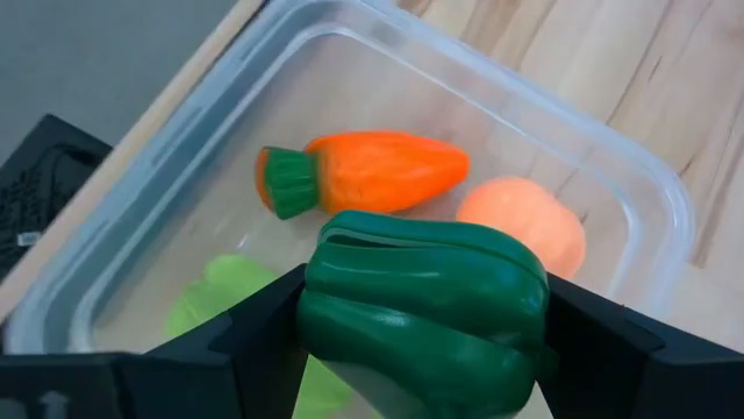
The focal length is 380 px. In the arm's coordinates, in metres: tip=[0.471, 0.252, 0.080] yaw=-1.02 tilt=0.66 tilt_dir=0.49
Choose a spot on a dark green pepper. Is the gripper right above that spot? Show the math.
Dark green pepper: pixel (424, 304)
Going straight down, the gripper lands at: (410, 279)
Error right in the image ≈ -0.002 m
Error up in the image ≈ -0.009 m
Image right, in the arm's axes = (cos(yaw), sin(yaw)) = (cos(-1.02), sin(-1.02)) = (0.523, -0.852)
Image up, in the arm's axes = (-sin(yaw), cos(yaw)) = (0.852, 0.523)
Move = error right · image right + error up · image up = -0.002 · (0.523, -0.852) + (-0.009) · (0.852, 0.523) = (-0.009, -0.003) m
Goal = tip + move = (0.471, 0.252) + (-0.009, -0.003) = (0.462, 0.249) m
Length of the move = √((-0.009)² + (-0.003)²) = 0.009 m
Lined up (within 0.02 m)? 0.009 < 0.02, so yes
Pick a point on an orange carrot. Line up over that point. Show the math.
Orange carrot: pixel (366, 175)
Going straight down, the gripper lands at: (410, 279)
Error right in the image ≈ -0.012 m
Error up in the image ≈ 0.047 m
Image right, in the arm's axes = (cos(yaw), sin(yaw)) = (cos(-1.02), sin(-1.02)) = (0.523, -0.852)
Image up, in the arm's axes = (-sin(yaw), cos(yaw)) = (0.852, 0.523)
Move = error right · image right + error up · image up = -0.012 · (0.523, -0.852) + 0.047 · (0.852, 0.523) = (0.034, 0.035) m
Goal = tip + move = (0.471, 0.252) + (0.034, 0.035) = (0.505, 0.287) m
Length of the move = √(0.034² + 0.035²) = 0.049 m
Lined up before moving (within 0.02 m)? 0.049 ≥ 0.02, so no
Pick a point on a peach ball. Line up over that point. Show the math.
Peach ball: pixel (520, 227)
Going straight down, the gripper lands at: (410, 279)
Error right in the image ≈ 0.046 m
Error up in the image ≈ 0.023 m
Image right, in the arm's axes = (cos(yaw), sin(yaw)) = (cos(-1.02), sin(-1.02)) = (0.523, -0.852)
Image up, in the arm's axes = (-sin(yaw), cos(yaw)) = (0.852, 0.523)
Move = error right · image right + error up · image up = 0.046 · (0.523, -0.852) + 0.023 · (0.852, 0.523) = (0.044, -0.027) m
Goal = tip + move = (0.471, 0.252) + (0.044, -0.027) = (0.515, 0.225) m
Length of the move = √(0.044² + (-0.027)²) = 0.052 m
Lined up before moving (within 0.02 m)? 0.052 ≥ 0.02, so no
